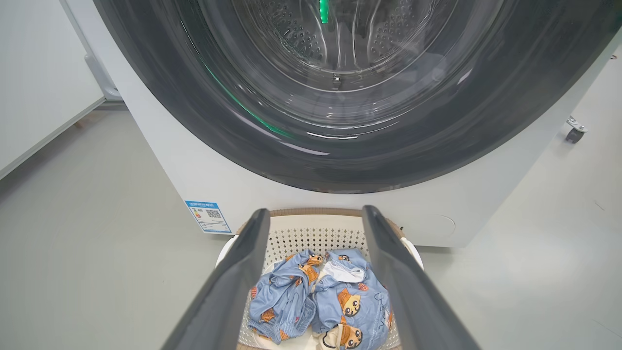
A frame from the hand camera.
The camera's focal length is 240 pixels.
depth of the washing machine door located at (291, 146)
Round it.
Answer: I'd say 33 cm.
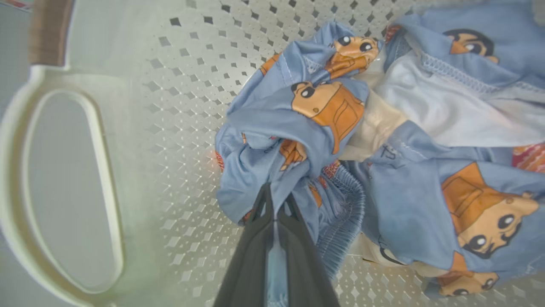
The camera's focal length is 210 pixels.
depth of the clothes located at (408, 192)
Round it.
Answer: I'd say 12 cm.
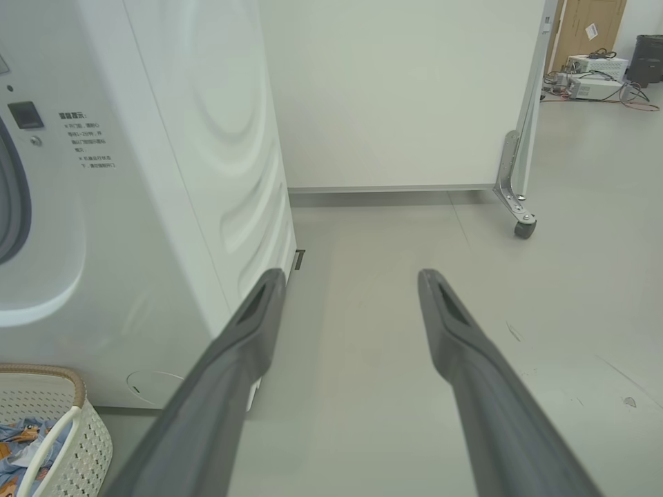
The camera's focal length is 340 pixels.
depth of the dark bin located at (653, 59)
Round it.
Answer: I'd say 211 cm.
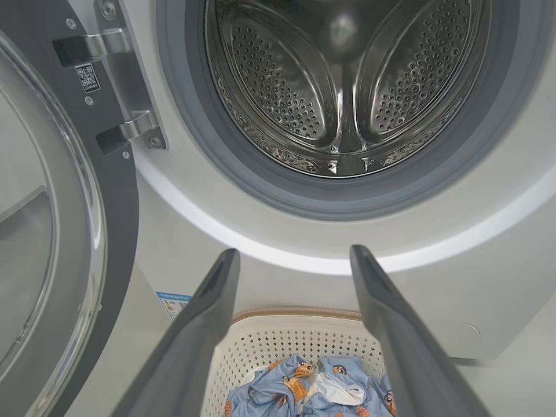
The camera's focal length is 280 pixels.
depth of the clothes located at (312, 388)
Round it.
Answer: I'd say 41 cm.
